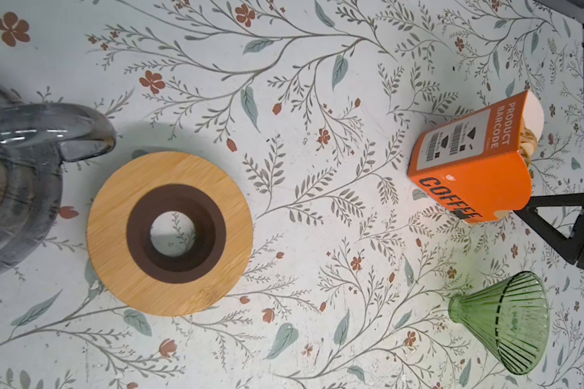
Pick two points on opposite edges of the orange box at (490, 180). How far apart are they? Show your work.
Physical size ≈ 10.4 cm
Edges: (464, 116), (505, 215)
Apparent size = sqrt((505 - 464)^2 + (215 - 116)^2) = 107 px
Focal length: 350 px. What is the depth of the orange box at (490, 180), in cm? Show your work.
Distance from the camera = focal length * physical size / apparent size = 350 * 10.4 / 107 = 34.0 cm
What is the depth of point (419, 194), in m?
0.38
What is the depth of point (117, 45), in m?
0.23
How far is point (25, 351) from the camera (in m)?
0.21
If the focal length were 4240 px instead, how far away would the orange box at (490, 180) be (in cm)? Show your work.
Distance from the camera = focal length * physical size / apparent size = 4240 * 10.4 / 107 = 412.1 cm
